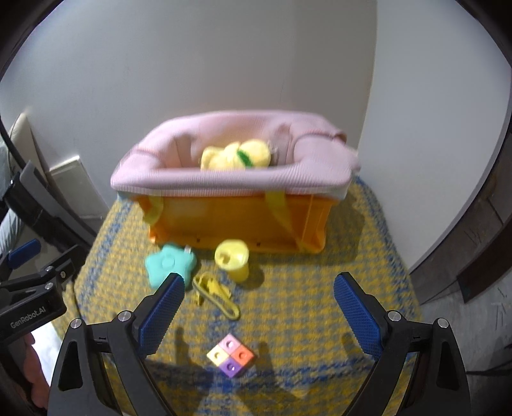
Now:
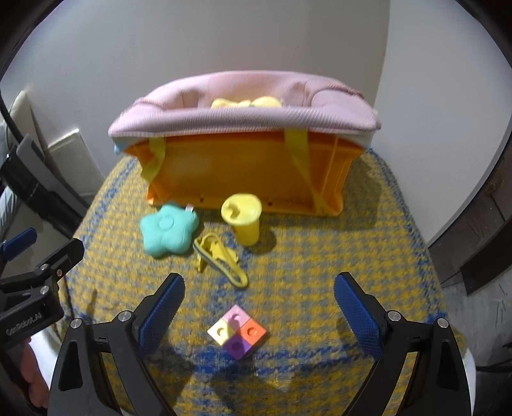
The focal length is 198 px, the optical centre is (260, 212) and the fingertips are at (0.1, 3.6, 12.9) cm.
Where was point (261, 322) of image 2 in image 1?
[251, 347]
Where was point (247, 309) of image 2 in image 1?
[239, 337]
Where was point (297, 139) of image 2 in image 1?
[275, 200]
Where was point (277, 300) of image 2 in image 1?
[264, 328]
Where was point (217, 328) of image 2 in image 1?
[214, 352]
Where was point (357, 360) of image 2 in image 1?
[333, 378]
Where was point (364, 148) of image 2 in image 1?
[338, 200]
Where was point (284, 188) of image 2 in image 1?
[270, 232]
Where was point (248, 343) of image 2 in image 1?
[240, 364]
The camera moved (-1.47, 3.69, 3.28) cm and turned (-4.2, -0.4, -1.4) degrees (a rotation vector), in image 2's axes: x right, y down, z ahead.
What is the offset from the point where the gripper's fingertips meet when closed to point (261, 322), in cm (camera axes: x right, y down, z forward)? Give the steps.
Same point in image 1: (251, 347)
Lens distortion: too large to triangulate
Depth by eye ≈ 17.8 cm
Right of the camera ≈ 0.2 cm
Down from the camera ≈ 11.1 cm
Offset = (right, down, depth) - fingertips = (0.2, 11.1, 17.8) - (0.1, 3.6, 12.9) = (0.1, 7.5, 4.9) cm
Between the fingers? no
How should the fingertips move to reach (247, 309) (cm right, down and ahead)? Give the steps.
Same point in image 1: (239, 337)
Lens distortion: too large to triangulate
Depth by eye ≈ 18.5 cm
Right of the camera ≈ -1.3 cm
Down from the camera ≈ 10.0 cm
Offset = (right, down, depth) - fingertips = (-1.3, 10.0, 18.5) - (0.1, 3.6, 12.9) = (-1.4, 6.4, 5.6) cm
Between the fingers? no
